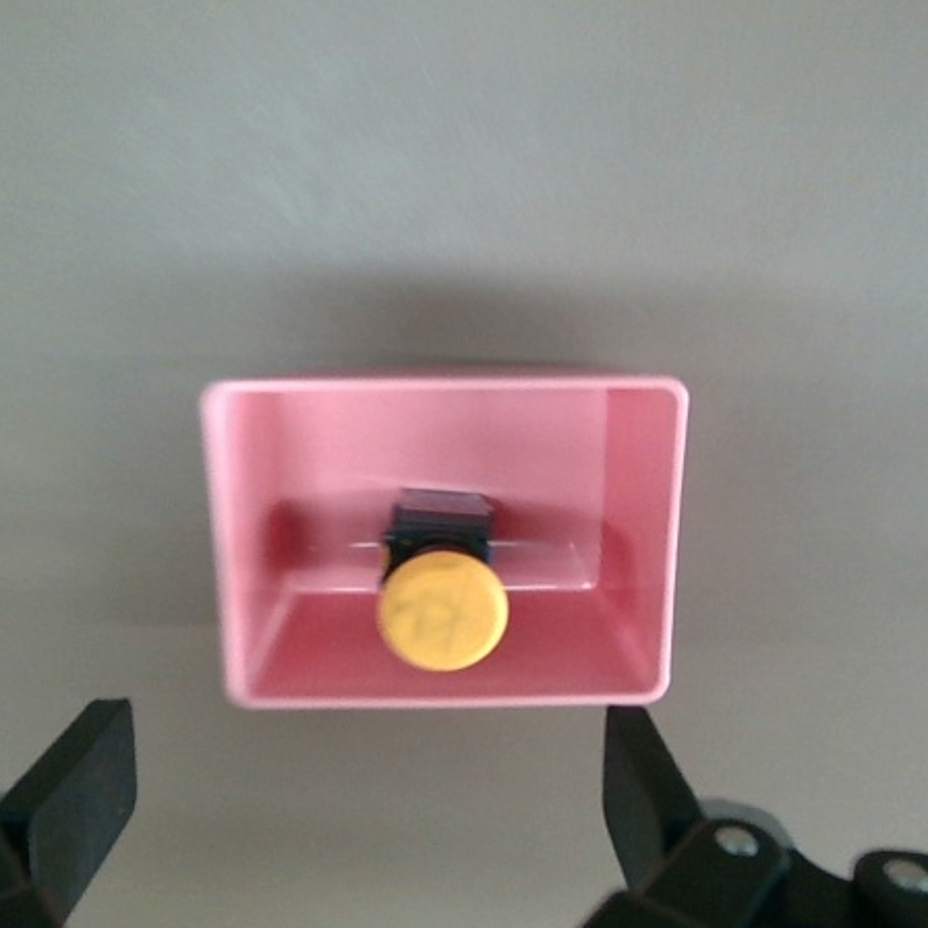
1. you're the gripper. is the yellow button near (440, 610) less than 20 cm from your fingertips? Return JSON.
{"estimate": true}
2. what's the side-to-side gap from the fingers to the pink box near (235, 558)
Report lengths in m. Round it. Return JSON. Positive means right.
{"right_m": -0.05}
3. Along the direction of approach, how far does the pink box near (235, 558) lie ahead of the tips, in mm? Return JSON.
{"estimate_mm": 95}
